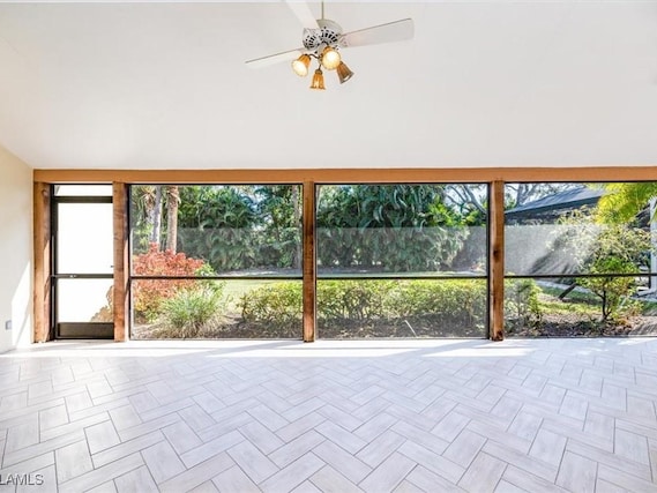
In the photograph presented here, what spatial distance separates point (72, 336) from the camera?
4308mm

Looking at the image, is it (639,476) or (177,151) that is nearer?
(639,476)

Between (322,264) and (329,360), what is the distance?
4.45 ft

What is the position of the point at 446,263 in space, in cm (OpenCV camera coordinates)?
(169, 25, 439)

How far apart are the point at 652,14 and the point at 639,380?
3.15m

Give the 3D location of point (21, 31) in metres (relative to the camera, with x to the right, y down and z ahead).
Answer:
(-2.35, -1.64, 2.38)

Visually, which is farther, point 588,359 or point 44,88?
point 588,359

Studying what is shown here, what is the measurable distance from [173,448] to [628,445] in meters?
3.04

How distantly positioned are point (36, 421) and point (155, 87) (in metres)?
2.91

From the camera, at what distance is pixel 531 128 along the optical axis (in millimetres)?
3374

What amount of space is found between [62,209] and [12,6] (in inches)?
109

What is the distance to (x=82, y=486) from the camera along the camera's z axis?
174 cm

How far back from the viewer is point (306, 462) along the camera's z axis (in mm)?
1917

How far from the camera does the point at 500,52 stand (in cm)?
255

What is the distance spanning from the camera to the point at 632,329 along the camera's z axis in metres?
4.33

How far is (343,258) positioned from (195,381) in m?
2.37

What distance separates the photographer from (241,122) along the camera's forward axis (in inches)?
131

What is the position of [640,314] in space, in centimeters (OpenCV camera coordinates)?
(445, 97, 433)

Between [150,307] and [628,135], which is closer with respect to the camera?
[628,135]

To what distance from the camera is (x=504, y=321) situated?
427 centimetres

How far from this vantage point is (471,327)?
4329mm

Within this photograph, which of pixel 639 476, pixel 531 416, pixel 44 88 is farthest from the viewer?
pixel 44 88

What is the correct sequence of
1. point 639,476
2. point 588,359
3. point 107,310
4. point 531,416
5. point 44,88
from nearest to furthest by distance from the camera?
point 639,476
point 531,416
point 44,88
point 588,359
point 107,310
